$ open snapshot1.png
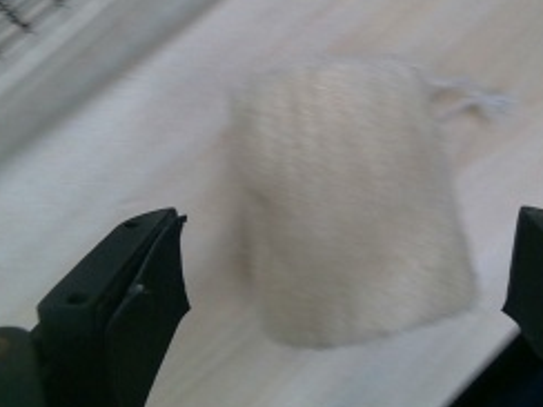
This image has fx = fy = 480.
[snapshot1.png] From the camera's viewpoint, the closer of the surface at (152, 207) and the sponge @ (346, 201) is the sponge @ (346, 201).
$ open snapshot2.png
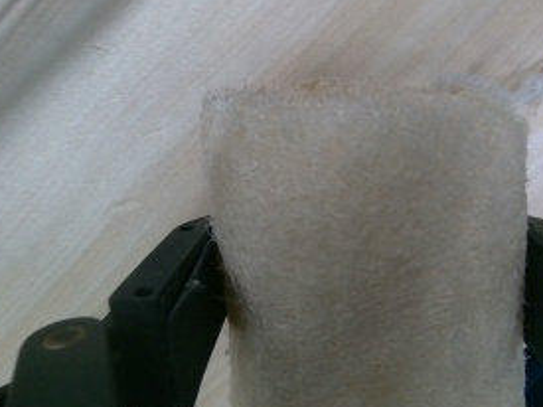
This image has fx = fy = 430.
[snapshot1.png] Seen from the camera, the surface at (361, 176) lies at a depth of 12.2 cm.
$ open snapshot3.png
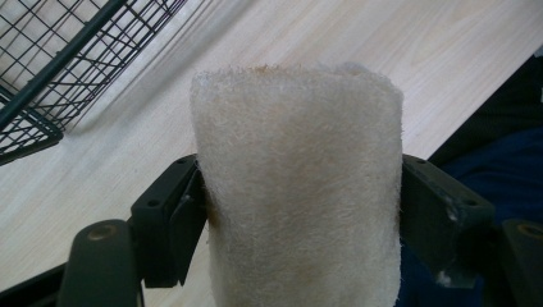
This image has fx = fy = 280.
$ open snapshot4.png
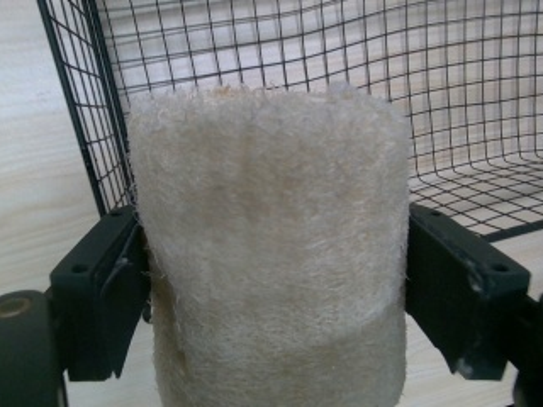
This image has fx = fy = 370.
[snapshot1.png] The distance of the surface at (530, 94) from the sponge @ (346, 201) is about 12.3 cm.
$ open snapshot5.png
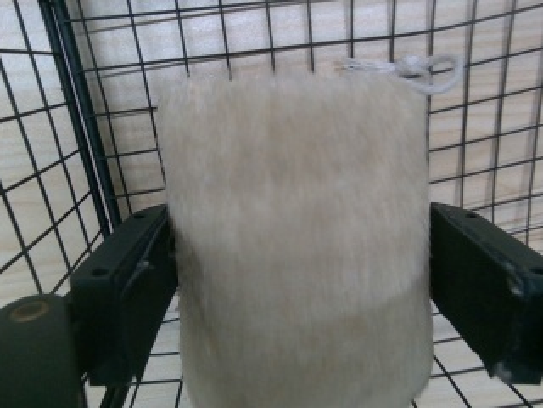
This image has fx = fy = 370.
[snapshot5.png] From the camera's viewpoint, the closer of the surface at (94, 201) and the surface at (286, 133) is the surface at (286, 133).
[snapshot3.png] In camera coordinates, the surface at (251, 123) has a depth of 6.7 cm.
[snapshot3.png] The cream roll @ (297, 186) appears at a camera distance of 7.1 cm.
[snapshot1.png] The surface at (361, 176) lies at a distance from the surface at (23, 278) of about 12.1 cm.
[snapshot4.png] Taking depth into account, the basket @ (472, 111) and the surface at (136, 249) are 24.6 cm apart.
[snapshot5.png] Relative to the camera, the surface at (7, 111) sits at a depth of 11.3 cm.
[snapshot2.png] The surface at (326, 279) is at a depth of 7.1 cm.
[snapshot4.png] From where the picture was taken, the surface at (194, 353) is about 7.7 cm away.
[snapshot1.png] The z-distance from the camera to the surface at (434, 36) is 18.7 cm.
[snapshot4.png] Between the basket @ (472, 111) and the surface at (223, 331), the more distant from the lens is the basket @ (472, 111).
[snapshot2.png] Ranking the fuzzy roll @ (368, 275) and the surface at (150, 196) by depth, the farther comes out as the surface at (150, 196).
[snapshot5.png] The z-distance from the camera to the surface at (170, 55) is 11.1 cm.
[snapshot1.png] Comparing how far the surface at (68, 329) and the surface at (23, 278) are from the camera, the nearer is the surface at (68, 329).
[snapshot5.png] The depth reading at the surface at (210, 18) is 10.9 cm.
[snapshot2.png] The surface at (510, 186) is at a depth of 7.1 cm.
